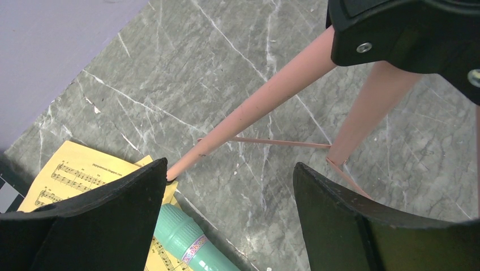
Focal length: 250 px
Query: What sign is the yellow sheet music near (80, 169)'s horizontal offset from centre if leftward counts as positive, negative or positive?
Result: positive
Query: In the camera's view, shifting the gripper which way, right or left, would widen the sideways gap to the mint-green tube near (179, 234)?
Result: right
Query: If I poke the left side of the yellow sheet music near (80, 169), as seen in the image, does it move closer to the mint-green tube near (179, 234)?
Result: yes
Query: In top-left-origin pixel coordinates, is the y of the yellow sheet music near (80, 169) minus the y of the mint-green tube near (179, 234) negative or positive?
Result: negative
